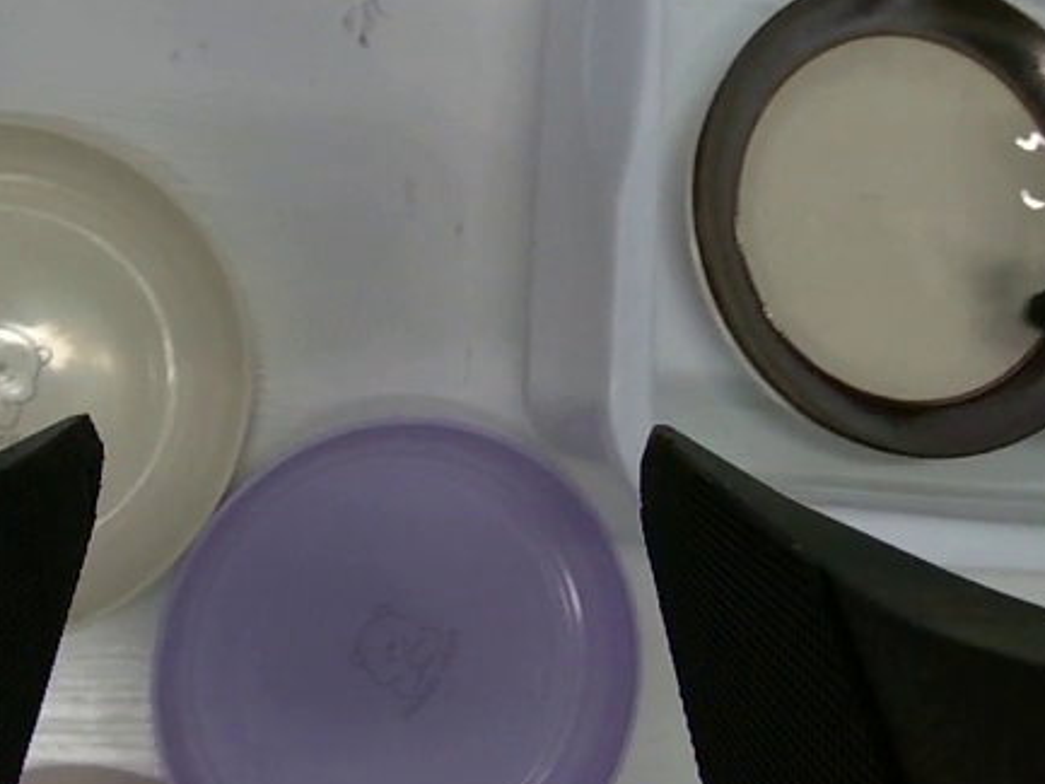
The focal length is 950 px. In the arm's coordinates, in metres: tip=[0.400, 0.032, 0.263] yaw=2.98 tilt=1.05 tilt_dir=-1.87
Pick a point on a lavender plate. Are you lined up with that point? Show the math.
Lavender plate: pixel (394, 657)
Going straight down, the gripper lands at: (255, 458)
Gap right in the picture ≈ 0.060 m
Gap up in the picture ≈ -0.081 m
Picture right, in the arm's axes = (cos(yaw), sin(yaw)) = (cos(2.98), sin(2.98)) = (-0.987, 0.161)
Picture up, in the arm's axes = (-sin(yaw), cos(yaw)) = (-0.161, -0.987)
Move = gap right × picture right + gap up × picture up = 0.060 × (-0.987, 0.161) + (-0.081) × (-0.161, -0.987) = (-0.046, 0.090) m
Goal = tip + move = (0.400, 0.032) + (-0.046, 0.090) = (0.354, 0.122) m
Length of the move = √((-0.046)² + 0.090²) = 0.101 m
Lined up (within 0.02 m)? 0.101 ≥ 0.02, so no
